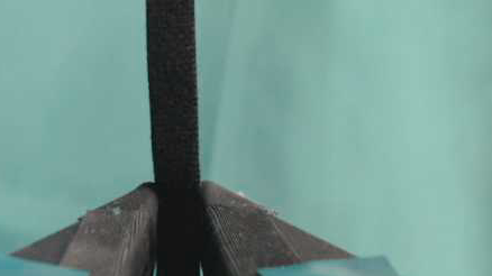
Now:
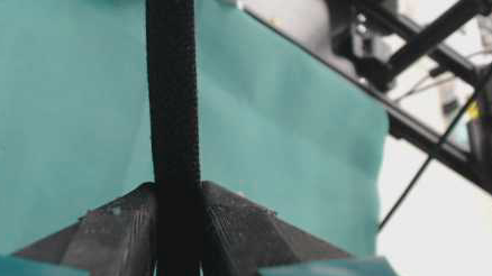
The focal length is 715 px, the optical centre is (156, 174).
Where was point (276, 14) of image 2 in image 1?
out of view
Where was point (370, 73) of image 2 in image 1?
out of view
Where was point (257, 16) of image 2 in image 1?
out of view
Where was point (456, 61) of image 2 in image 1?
out of view
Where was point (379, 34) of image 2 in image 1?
out of view
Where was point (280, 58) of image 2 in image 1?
out of view
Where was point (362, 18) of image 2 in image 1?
out of view
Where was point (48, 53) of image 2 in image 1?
out of view
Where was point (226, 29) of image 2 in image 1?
out of view
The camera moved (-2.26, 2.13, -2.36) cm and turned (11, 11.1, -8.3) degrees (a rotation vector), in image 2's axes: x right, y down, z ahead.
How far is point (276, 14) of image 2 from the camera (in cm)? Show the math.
Same point in image 1: out of view, so can't triangulate
Estimated depth ≈ 80.2 cm
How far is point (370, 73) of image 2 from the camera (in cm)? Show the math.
Same point in image 1: out of view, so can't triangulate
Estimated depth ≈ 87.2 cm
